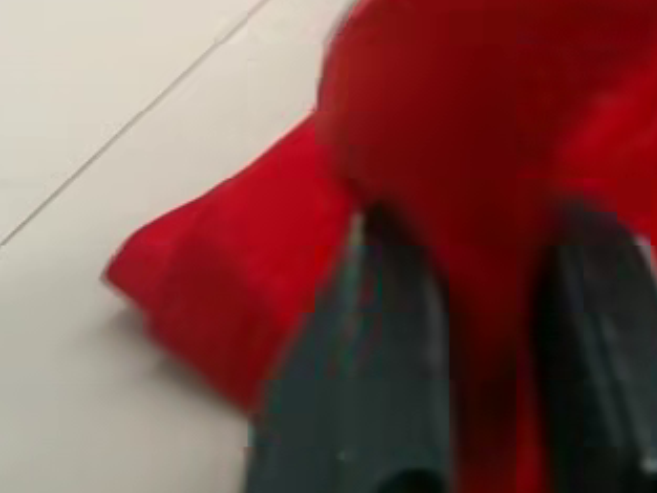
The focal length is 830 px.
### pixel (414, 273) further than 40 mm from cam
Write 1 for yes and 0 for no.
1

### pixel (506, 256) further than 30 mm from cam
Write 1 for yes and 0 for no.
1

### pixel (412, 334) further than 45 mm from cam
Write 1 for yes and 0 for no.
1

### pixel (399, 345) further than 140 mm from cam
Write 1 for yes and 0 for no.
0

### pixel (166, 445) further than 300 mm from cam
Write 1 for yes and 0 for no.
0

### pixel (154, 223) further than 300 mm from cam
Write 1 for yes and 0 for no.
0

